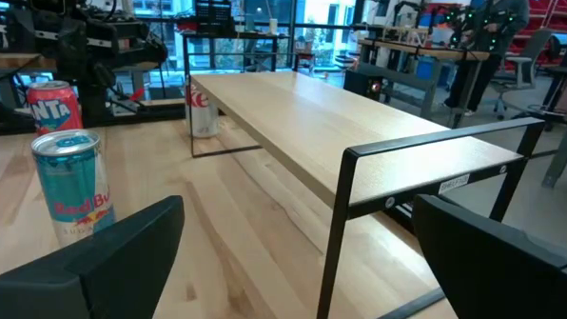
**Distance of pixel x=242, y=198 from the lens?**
16.8 inches

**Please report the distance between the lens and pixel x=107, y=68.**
23.8 inches

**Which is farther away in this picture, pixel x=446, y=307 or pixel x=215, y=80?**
Pixel x=215, y=80

